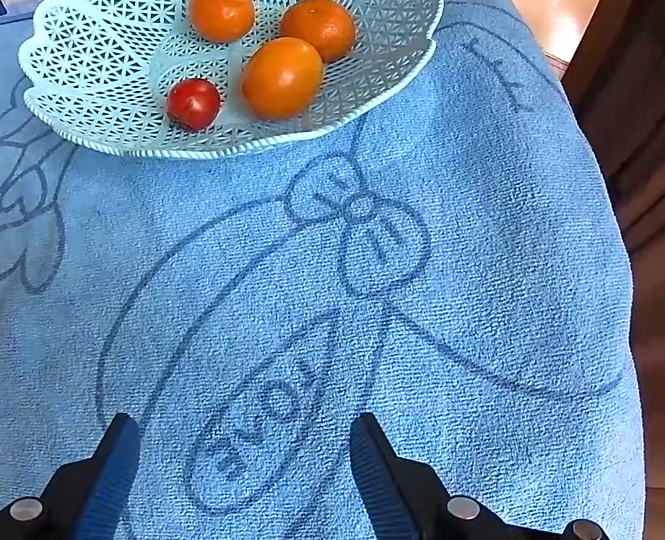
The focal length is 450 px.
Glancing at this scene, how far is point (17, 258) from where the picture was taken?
189 millimetres

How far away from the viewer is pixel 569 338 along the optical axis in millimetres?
159

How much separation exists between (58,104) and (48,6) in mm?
76

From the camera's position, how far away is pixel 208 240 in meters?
0.195

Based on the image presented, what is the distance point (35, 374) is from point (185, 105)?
149 millimetres

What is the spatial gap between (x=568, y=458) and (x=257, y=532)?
0.127m

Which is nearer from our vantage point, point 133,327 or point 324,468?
point 324,468

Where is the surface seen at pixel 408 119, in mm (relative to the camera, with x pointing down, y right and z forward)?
(-73, 39, 208)

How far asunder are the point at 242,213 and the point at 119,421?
119mm

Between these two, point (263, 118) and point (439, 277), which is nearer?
point (439, 277)

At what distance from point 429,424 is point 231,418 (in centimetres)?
7.9

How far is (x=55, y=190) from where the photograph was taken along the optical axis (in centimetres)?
20.2

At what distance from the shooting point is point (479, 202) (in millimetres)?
188

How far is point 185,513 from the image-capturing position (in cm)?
15.4

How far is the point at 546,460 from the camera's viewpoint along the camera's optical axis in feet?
0.484

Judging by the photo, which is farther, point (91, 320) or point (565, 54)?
point (565, 54)

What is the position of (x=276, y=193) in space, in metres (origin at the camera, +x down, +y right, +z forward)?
(-0.036, -0.025, 0.204)

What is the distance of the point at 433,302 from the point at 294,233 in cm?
6.7

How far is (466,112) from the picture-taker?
20.4 cm

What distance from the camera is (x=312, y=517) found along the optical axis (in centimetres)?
15.3

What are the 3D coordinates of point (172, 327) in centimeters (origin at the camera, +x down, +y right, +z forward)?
(2.4, -6.9, 18.1)
